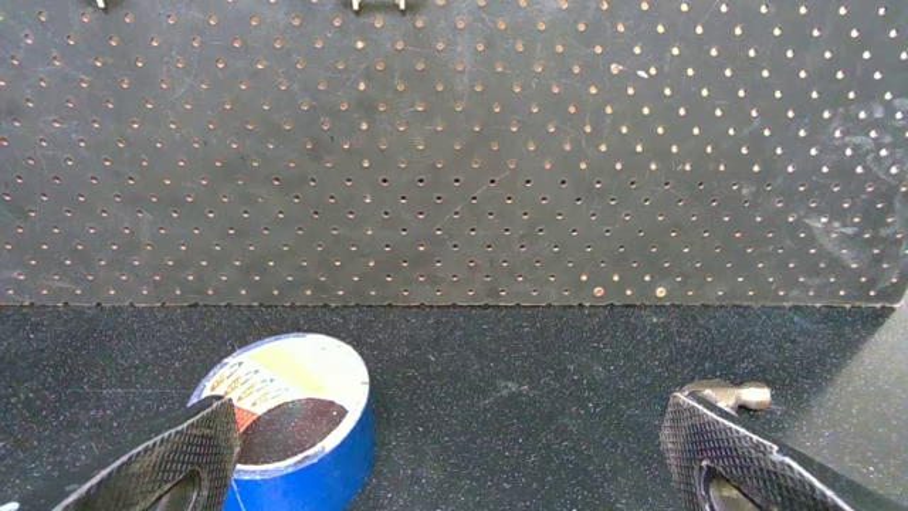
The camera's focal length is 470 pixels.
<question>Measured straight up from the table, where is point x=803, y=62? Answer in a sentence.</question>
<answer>Relative to the table, the height of point x=803, y=62 is 18.4 cm.</answer>
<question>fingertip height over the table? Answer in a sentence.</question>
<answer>To bring its tips level with the table, the hand must descend 14.9 cm.</answer>
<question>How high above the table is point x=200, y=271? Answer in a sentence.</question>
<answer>Relative to the table, the height of point x=200, y=271 is 2.9 cm.</answer>
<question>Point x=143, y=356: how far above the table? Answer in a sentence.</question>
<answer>Measured up from the table, point x=143, y=356 is at 0.0 cm.</answer>
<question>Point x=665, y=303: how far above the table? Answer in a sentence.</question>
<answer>Measured up from the table, point x=665, y=303 is at 0.0 cm.</answer>
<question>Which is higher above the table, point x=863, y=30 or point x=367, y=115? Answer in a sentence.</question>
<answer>Of point x=863, y=30 and point x=367, y=115, point x=863, y=30 is higher.</answer>
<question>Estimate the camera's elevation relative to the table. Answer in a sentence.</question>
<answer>The lens's height over the table is 22.7 cm.</answer>
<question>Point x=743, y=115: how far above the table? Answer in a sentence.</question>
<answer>Point x=743, y=115 is 15.0 cm above the table.</answer>
